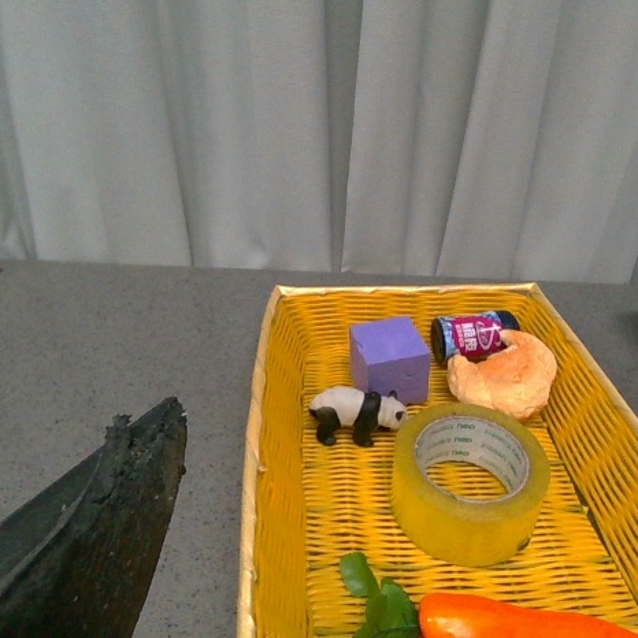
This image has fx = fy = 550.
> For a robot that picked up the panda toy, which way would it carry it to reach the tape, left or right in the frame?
right
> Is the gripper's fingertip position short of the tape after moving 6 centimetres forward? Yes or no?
yes
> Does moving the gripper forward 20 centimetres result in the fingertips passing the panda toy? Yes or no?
no
